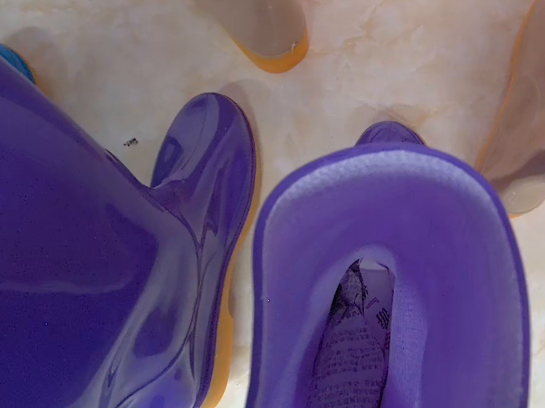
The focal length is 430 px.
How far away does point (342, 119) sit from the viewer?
0.388m

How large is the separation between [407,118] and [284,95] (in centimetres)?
11.6

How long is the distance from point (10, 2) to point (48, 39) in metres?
0.057

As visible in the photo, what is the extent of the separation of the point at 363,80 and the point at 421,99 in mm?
56

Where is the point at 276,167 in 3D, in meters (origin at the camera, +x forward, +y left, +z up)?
(0.392, -0.007, 0.031)

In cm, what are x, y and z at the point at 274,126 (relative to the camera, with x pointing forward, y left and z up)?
(40.2, -0.5, 6.7)

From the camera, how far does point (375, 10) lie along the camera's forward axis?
1.322 feet

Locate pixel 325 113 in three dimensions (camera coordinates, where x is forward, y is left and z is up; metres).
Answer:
(0.394, -0.051, 0.078)

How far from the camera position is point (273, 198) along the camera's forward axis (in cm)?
9.9

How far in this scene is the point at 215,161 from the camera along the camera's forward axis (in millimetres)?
359

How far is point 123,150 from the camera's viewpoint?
42.9cm

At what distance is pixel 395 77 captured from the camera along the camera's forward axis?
0.385 meters

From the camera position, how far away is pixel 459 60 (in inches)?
14.70

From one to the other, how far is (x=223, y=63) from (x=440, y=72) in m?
0.205

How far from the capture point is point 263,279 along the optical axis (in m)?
0.101

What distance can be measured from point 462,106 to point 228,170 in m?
0.213

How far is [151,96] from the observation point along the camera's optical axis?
435mm
